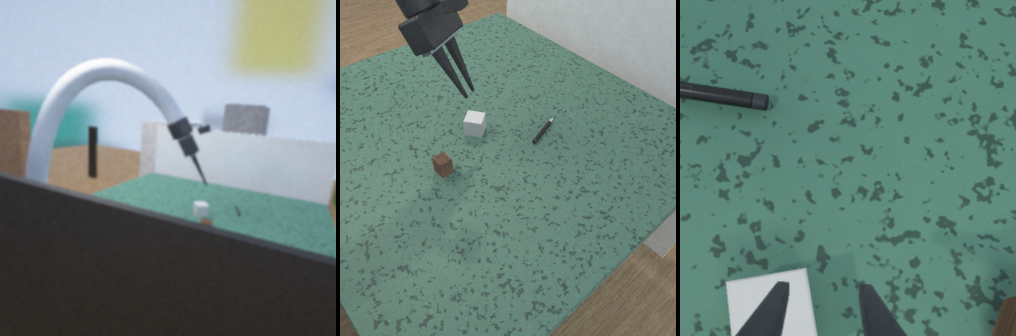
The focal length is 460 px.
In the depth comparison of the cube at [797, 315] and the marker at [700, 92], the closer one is the cube.
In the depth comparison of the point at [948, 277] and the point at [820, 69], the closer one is the point at [948, 277].
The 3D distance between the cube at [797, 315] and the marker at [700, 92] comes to 16.7 cm.
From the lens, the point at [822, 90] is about 33.3 cm away.
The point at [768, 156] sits 31.1 cm from the camera.
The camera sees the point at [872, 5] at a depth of 36.4 cm.
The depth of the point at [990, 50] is 35.7 cm.
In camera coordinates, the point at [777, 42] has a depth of 34.5 cm.
